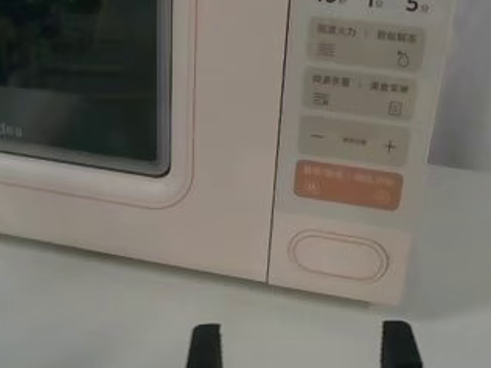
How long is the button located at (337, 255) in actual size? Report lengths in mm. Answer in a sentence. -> It comes to about 57 mm.
